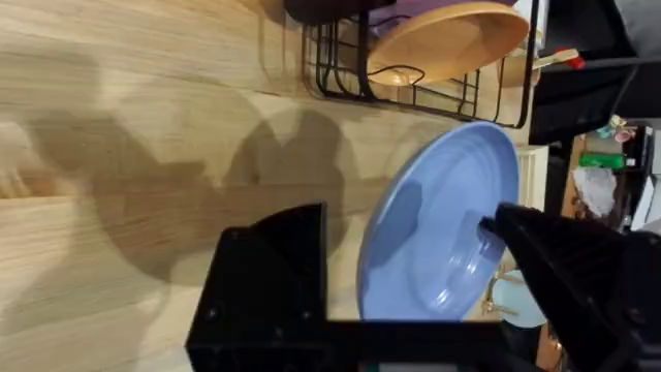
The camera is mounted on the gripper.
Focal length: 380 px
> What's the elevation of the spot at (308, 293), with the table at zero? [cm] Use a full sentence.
The spot at (308, 293) is 24.5 centimetres above the table.
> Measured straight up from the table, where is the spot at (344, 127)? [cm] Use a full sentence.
Measured up from the table, the spot at (344, 127) is at 0.0 centimetres.
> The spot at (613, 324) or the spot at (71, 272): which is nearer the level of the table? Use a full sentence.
The one that's lower is the spot at (71, 272).
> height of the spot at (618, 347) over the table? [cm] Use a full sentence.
Measured up from the table, the spot at (618, 347) is at 30.4 centimetres.
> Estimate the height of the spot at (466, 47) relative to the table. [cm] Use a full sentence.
Measured up from the table, the spot at (466, 47) is at 9.1 centimetres.
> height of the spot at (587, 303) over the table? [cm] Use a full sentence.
Relative to the table, the height of the spot at (587, 303) is 29.5 centimetres.
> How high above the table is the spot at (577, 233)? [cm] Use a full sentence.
The spot at (577, 233) is 28.5 centimetres above the table.
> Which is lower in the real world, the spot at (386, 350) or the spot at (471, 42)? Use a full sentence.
Of the spot at (386, 350) and the spot at (471, 42), the spot at (471, 42) is lower.
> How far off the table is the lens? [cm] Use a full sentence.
The lens's height over the table is 31.6 centimetres.
